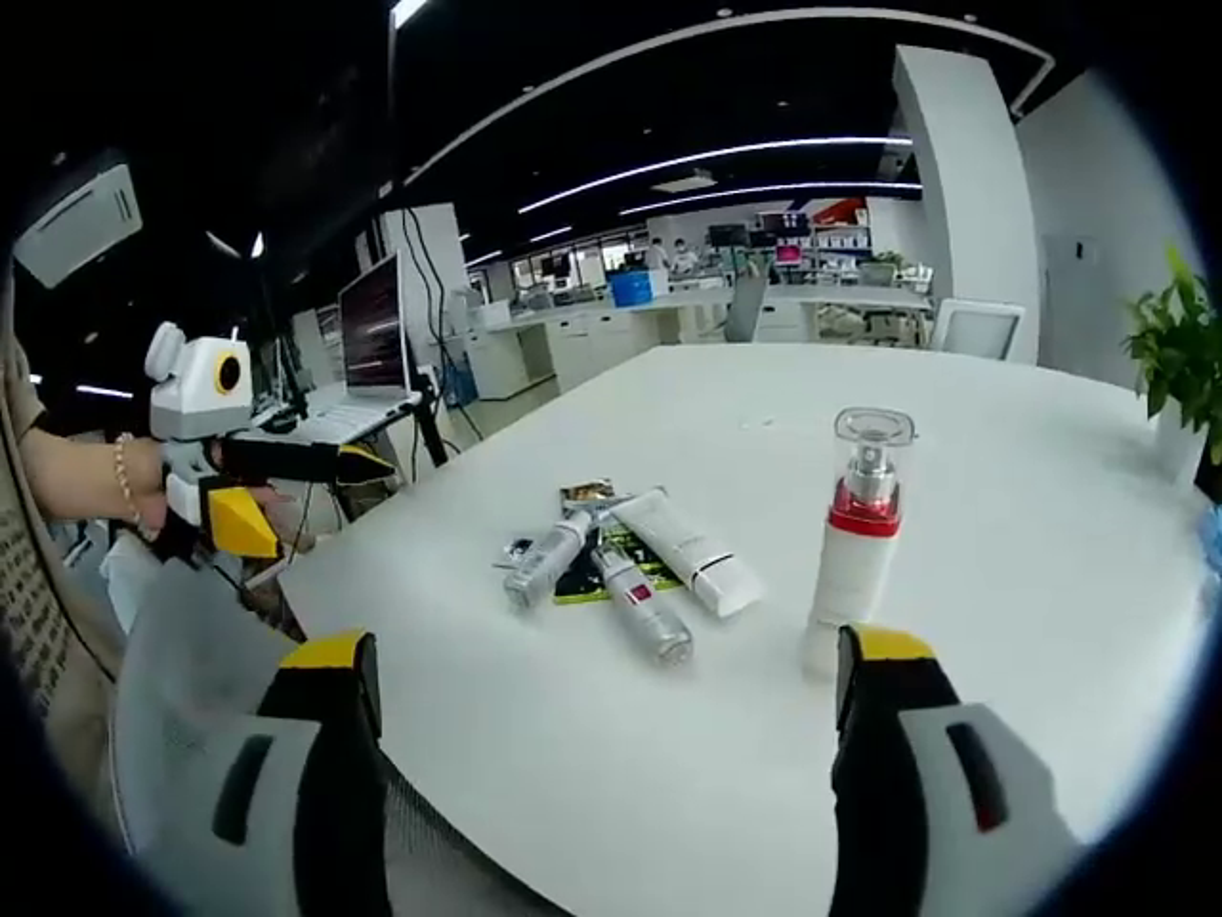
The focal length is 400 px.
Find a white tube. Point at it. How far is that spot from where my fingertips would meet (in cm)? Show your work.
Where the fingertips would meet: at (639, 622), depth ≈ 12.8 cm
White tube: at (711, 572), depth ≈ 28.2 cm
Ahead = object depth - fingertip depth = 28.2 - 12.8 = 15.4 cm
Right of the fingertips ≈ 6.6 cm
Down from the fingertips ≈ 2.9 cm
Straight-line distance = √(ahead² + right² + down²) = √(15.4² + 6.6² + 2.9²) = 17.0 cm
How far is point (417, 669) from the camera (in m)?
0.269
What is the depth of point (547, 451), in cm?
62.7
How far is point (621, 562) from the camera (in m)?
0.311
